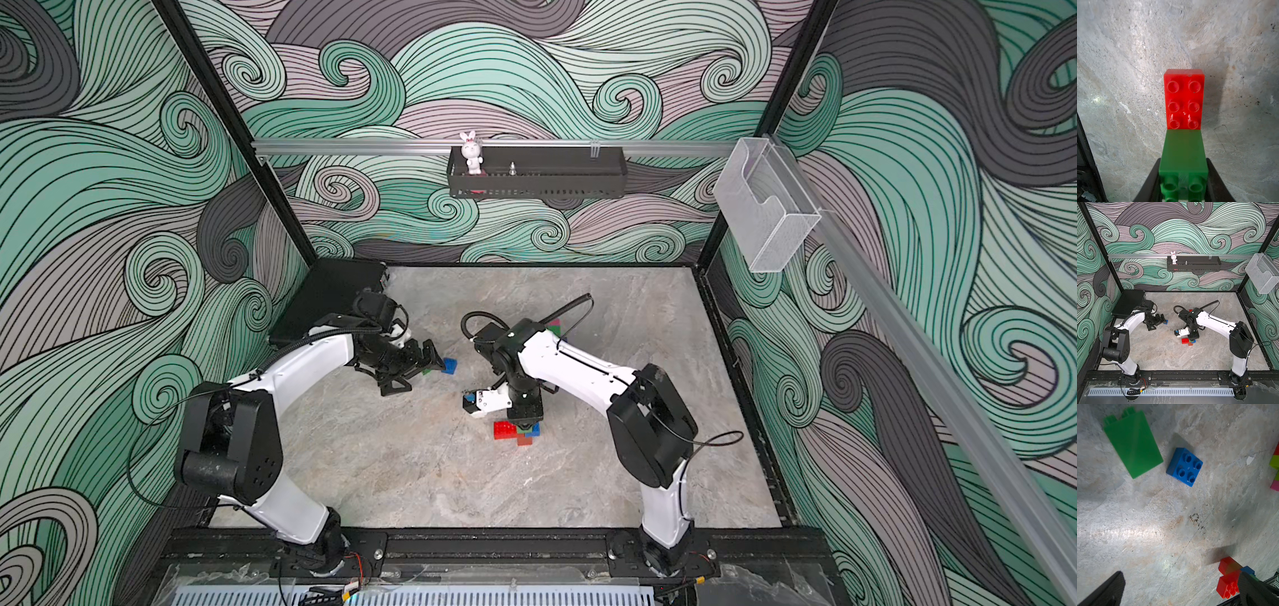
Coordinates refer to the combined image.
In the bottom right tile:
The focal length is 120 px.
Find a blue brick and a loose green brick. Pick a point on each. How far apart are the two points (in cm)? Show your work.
Blue brick: at (1184, 467), depth ≈ 13.8 cm
Loose green brick: at (1133, 444), depth ≈ 9.6 cm
Offset across the image ≈ 4.2 cm
Depth offset = 13.8 - 9.6 = 4.2 cm
Total distance = sqrt(offset across the image^2 + depth offset^2) = sqrt(4.2^2 + 4.2^2) = 5.9 cm
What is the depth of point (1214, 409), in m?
0.151
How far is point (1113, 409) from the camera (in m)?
0.106
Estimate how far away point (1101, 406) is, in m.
0.102
